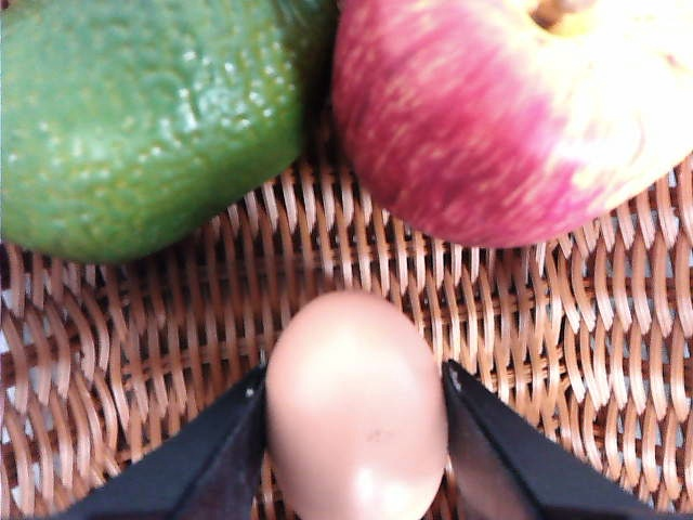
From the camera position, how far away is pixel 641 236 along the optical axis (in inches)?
4.83

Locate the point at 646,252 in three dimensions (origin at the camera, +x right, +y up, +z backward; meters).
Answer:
(0.071, 0.002, -0.122)

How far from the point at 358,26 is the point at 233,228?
71 mm

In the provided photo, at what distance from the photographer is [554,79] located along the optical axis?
69 millimetres

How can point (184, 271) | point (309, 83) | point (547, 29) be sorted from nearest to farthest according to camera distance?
point (547, 29) < point (309, 83) < point (184, 271)

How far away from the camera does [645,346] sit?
127mm

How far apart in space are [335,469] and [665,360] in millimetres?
86

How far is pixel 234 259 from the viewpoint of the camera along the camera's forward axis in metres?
0.135

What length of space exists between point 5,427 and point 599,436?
0.492 ft

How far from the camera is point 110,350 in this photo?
133 millimetres

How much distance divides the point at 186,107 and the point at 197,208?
23 millimetres

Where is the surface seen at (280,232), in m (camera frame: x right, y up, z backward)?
(-0.022, 0.008, -0.136)

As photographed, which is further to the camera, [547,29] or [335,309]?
[335,309]

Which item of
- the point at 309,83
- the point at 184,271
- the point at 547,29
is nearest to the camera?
the point at 547,29

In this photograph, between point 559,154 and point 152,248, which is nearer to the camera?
point 559,154

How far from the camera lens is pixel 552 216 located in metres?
0.078

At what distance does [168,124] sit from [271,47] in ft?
0.075

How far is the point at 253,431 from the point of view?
103 millimetres

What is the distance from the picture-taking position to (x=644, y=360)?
12.8cm

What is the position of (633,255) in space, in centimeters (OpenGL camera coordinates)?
(6.9, 0.1, -12.5)

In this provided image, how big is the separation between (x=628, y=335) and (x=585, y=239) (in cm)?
2.7

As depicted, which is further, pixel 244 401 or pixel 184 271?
pixel 184 271

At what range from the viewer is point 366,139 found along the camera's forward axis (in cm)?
8.7
